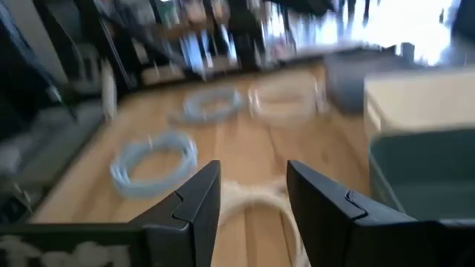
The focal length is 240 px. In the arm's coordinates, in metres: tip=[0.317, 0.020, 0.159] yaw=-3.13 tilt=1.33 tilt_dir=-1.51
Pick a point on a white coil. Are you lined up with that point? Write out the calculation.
White coil: pixel (256, 208)
Spot straight below the gripper: below the picture
Offset right in the picture ~ -0.022 m
Offset up in the picture ~ 0.116 m
Picture right, in the arm's axes = (cos(yaw), sin(yaw)) = (cos(-3.13), sin(-3.13)) = (-1.000, -0.012)
Picture up, in the arm's axes = (-sin(yaw), cos(yaw)) = (0.012, -1.000)
Move = offset right * picture right + offset up * picture up = -0.022 * (-1.000, -0.012) + 0.116 * (0.012, -1.000) = (0.023, -0.116) m
Goal = tip + move = (0.317, 0.020) + (0.023, -0.116) = (0.340, -0.096) m
Length of the move = sqrt(0.023**2 + (-0.116)**2) = 0.118 m
Lined up (within 0.02 m)? 0.118 >= 0.02, so no
